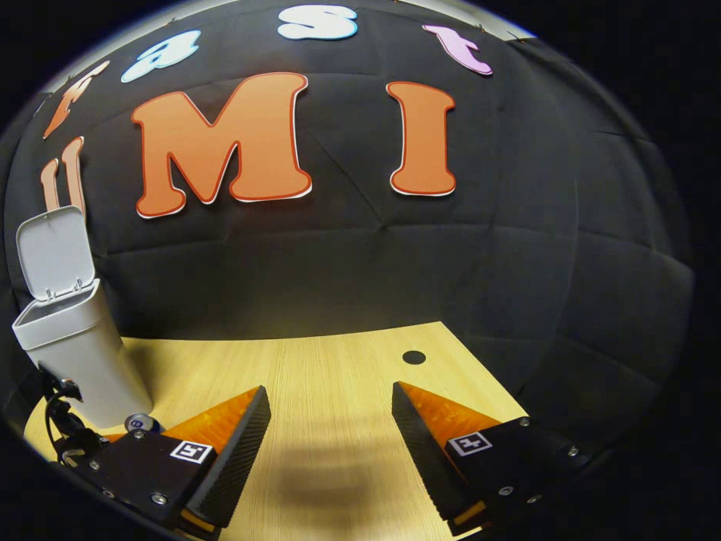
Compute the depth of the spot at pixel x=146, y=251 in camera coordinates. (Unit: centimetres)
44.6 centimetres
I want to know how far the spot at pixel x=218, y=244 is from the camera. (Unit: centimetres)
49.5 centimetres
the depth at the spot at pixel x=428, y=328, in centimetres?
72.8 centimetres
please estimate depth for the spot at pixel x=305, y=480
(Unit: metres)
0.244 metres
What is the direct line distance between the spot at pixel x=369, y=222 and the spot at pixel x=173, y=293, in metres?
0.516 metres
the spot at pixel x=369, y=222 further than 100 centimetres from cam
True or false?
False
